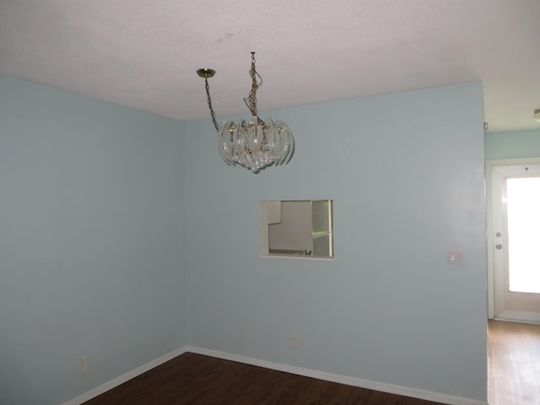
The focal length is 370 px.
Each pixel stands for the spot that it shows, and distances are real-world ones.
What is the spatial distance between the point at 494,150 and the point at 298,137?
317 centimetres

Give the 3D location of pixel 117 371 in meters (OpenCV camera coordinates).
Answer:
(-1.39, 1.54, 3.38)

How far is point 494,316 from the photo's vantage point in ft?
16.9

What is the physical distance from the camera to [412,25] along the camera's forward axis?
1.94m

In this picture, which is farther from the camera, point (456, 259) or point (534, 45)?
point (456, 259)

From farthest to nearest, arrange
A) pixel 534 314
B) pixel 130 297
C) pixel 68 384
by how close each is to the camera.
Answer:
1. pixel 534 314
2. pixel 130 297
3. pixel 68 384

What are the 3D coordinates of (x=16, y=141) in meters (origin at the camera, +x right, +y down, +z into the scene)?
(-1.82, -0.44, 2.66)

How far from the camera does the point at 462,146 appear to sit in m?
2.97

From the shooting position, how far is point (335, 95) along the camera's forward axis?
10.7ft

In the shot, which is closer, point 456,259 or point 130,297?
point 456,259

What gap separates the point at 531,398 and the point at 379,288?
146 centimetres

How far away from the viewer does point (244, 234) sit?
3865mm

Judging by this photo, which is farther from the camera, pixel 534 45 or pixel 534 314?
pixel 534 314

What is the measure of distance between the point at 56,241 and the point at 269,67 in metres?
2.11

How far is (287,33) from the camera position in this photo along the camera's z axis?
6.56 ft

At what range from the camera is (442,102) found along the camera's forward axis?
9.93ft

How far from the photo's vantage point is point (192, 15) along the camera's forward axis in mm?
1803

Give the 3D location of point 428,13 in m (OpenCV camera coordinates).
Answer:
(0.77, -0.92, 1.81)

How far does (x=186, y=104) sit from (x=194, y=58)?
1144 mm

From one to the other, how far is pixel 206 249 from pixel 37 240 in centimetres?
167

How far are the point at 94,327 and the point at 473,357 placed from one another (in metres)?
3.12

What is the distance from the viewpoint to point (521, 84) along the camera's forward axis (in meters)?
2.99

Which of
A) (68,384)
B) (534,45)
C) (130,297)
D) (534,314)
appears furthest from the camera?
(534,314)
